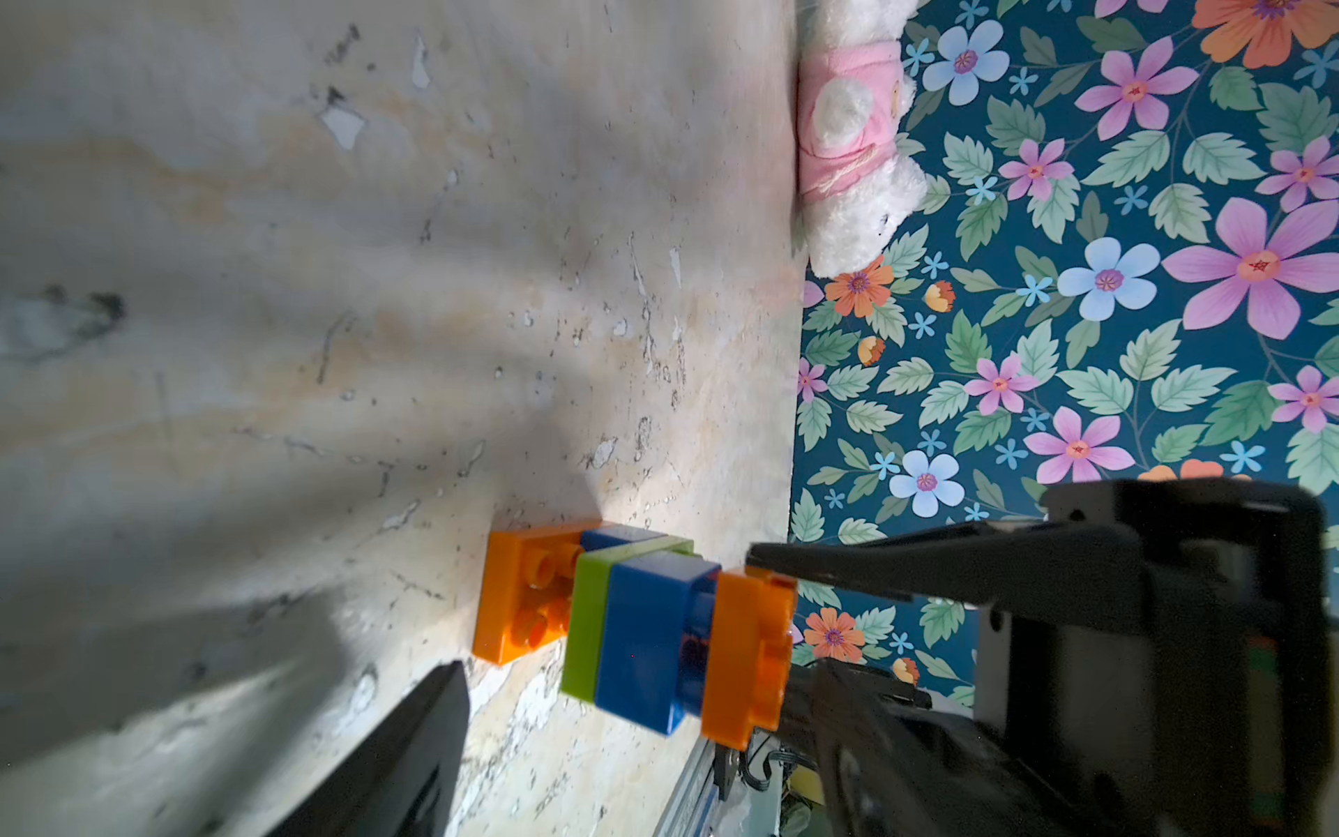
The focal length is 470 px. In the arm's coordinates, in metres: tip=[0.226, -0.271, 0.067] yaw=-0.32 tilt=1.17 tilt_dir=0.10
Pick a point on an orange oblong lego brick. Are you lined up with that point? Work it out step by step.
Orange oblong lego brick: at (755, 594)
Spot straight below the gripper: (449, 626)
Error right in the image ~ 0.018 m
Error up in the image ~ 0.013 m
Image right, in the arm's axes = (cos(yaw), sin(yaw)) = (cos(-0.32), sin(-0.32)) = (0.949, -0.315)
Image up, in the arm's axes = (-sin(yaw), cos(yaw)) = (0.315, 0.949)
Move = error right * image right + error up * image up = 0.018 * (0.949, -0.315) + 0.013 * (0.315, 0.949) = (0.021, 0.007) m
New position = tip + move = (0.226, -0.271) + (0.021, 0.007) = (0.247, -0.264) m
Distance to move = sqrt(0.021**2 + 0.007**2) = 0.022 m
Lined up (within 0.02 m)? 0.022 >= 0.02, so no
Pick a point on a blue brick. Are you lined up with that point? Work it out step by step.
Blue brick: at (662, 585)
Spot straight below the gripper: (449, 626)
Error right in the image ~ 0.013 m
Error up in the image ~ 0.014 m
Image right, in the arm's axes = (cos(yaw), sin(yaw)) = (cos(-0.32), sin(-0.32)) = (0.949, -0.315)
Image up, in the arm's axes = (-sin(yaw), cos(yaw)) = (0.315, 0.949)
Move = error right * image right + error up * image up = 0.013 * (0.949, -0.315) + 0.014 * (0.315, 0.949) = (0.017, 0.009) m
New position = tip + move = (0.226, -0.271) + (0.017, 0.009) = (0.243, -0.262) m
Distance to move = sqrt(0.017**2 + 0.009**2) = 0.019 m
Lined up (within 0.02 m)? 0.019 < 0.02, so yes
